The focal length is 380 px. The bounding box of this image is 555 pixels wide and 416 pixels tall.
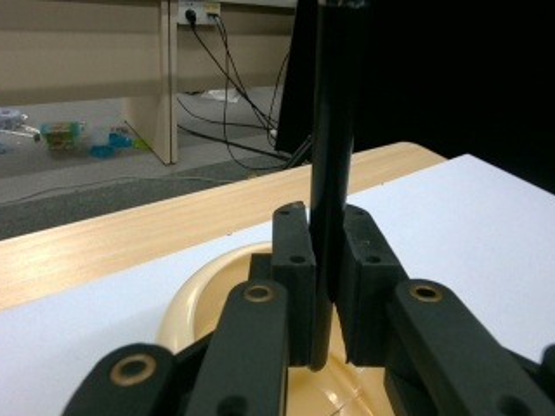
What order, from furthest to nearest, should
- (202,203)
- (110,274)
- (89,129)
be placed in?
1. (89,129)
2. (202,203)
3. (110,274)

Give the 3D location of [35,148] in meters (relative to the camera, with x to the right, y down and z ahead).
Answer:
(-1.090, -0.270, 1.718)

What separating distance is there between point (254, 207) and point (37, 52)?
123.2 centimetres

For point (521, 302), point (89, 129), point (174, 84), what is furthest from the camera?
point (89, 129)

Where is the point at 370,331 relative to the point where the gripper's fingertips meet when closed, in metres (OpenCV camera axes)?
(0.008, 0.020, -0.031)

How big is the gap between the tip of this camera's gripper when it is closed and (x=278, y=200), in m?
0.298

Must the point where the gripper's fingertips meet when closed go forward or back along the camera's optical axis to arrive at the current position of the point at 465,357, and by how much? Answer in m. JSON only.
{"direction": "back", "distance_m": 0.059}

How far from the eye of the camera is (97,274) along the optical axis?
11.42 inches

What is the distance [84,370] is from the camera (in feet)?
0.677

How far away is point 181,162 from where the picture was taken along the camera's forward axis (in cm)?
173.6

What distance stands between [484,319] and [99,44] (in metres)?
1.442

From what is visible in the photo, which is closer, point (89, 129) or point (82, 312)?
point (82, 312)

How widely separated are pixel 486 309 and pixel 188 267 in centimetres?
22.9

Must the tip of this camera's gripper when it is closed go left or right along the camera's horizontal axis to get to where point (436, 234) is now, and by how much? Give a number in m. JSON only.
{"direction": "right", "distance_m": 0.139}

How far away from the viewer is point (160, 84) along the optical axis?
1.498m

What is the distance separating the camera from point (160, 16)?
1.348 metres

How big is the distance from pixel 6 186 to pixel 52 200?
20.5cm

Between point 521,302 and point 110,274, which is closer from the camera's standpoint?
point 110,274

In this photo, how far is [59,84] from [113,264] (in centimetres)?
128.2

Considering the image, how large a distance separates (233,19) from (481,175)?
1.304m

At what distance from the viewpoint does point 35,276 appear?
28.2 cm

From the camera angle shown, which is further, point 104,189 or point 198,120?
point 198,120

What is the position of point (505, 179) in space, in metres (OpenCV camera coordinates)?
(0.295, -0.037, 0.476)

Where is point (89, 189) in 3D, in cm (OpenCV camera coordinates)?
(-74.4, -7.2, 150.6)

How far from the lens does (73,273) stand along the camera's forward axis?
0.288 metres

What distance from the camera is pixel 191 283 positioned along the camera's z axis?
13.7 centimetres

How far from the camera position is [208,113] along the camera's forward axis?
7.315ft
